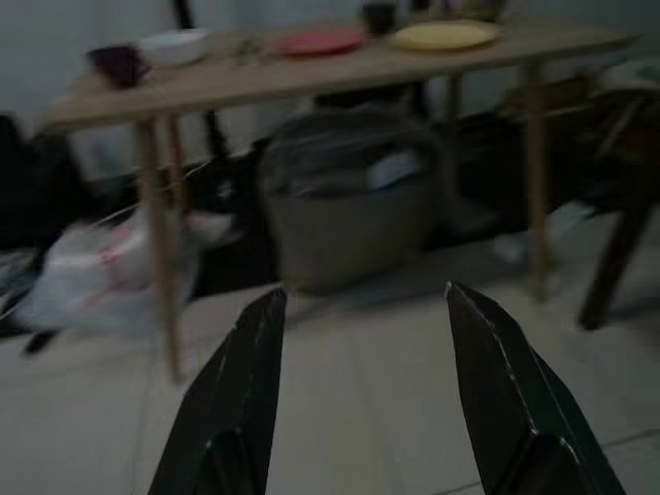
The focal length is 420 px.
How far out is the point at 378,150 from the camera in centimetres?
107.7

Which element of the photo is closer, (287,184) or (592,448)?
(592,448)

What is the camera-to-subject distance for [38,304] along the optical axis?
1.140 meters

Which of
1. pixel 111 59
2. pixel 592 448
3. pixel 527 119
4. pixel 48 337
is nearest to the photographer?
pixel 592 448

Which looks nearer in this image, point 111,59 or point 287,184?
point 111,59

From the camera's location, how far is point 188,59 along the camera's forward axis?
87.7 centimetres

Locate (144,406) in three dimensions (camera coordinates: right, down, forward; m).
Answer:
(-0.454, 0.387, 1.012)

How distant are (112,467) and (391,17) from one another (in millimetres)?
1166

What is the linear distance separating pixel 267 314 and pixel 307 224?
993mm

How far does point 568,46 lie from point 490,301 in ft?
3.033

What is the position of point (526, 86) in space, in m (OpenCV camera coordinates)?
(0.424, -0.352, 0.930)

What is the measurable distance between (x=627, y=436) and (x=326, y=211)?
0.803 m

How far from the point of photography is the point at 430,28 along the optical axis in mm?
950

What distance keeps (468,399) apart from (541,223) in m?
1.077

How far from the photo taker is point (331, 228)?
106.6cm

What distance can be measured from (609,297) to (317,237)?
72.8 centimetres

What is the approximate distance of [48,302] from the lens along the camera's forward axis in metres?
1.146

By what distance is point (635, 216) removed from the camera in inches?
35.33

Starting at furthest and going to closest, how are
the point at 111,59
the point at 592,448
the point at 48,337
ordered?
1. the point at 48,337
2. the point at 111,59
3. the point at 592,448

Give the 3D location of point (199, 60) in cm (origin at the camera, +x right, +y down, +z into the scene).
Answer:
(-29.5, -40.6, 92.4)

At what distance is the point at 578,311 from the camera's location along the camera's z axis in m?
1.149

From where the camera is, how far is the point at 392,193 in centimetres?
102.1

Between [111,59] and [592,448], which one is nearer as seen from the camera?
[592,448]
